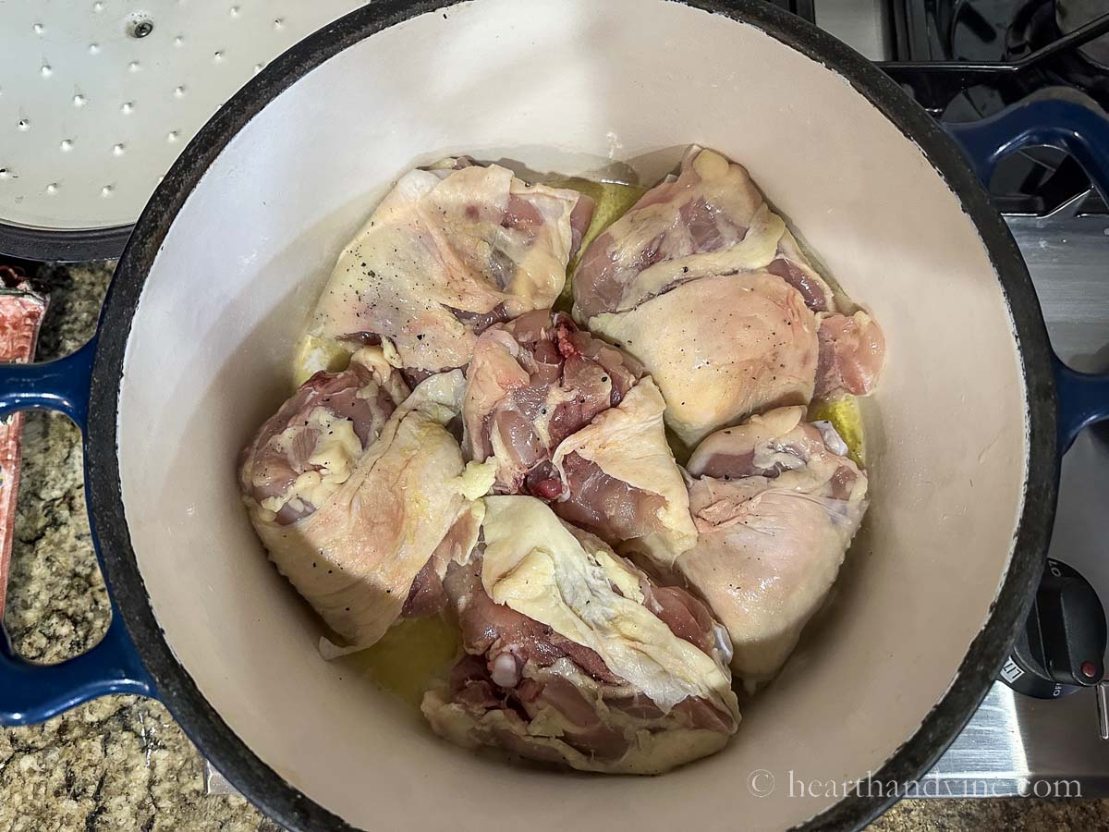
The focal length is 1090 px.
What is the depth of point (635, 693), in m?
0.392
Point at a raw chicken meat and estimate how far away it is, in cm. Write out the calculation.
Pixel: (578, 654)
Edges: (445, 581), (725, 738)
Size in the image = sqrt((725 - 445)^2 + (738 - 581)^2) = 321 px
True size ≈ 11.5 cm
Depth = focal length * true size / size in the image = 1090 * 11.5 / 321 = 39.0 cm
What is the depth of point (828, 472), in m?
0.410
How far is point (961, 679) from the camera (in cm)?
32.6
